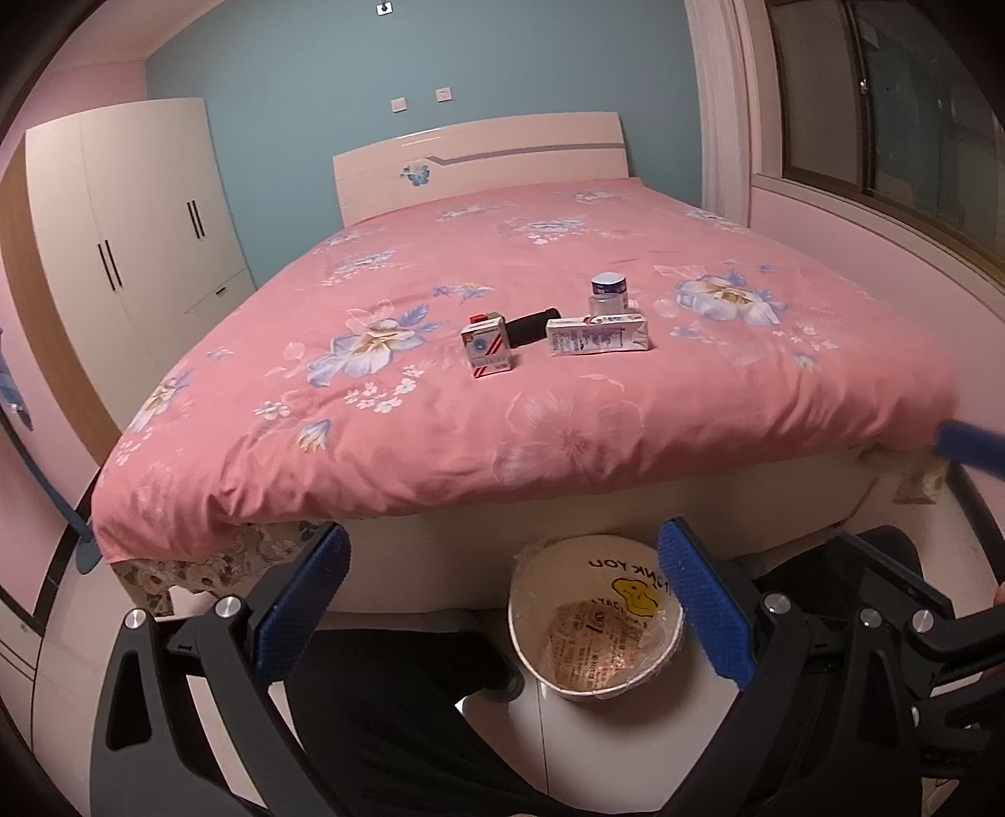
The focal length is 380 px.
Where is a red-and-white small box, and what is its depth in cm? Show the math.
Position in the image: (487, 350)
Edge pixels: (464, 350), (508, 339)
Span in the image = √((508 − 464)² + (350 − 339)²) = 45 px
Actual span ≈ 5.1 cm
Distance = focal length × actual span / span in the image = 380 × 5.1 / 45 = 43.1 cm
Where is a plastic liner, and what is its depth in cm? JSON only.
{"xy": [595, 619], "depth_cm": 67.6}
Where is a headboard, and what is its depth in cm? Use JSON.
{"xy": [484, 164], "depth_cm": 191.1}
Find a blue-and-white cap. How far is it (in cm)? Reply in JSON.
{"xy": [608, 285], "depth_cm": 49.4}
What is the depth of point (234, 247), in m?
1.998
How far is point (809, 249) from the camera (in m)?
1.249
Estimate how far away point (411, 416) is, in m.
0.397
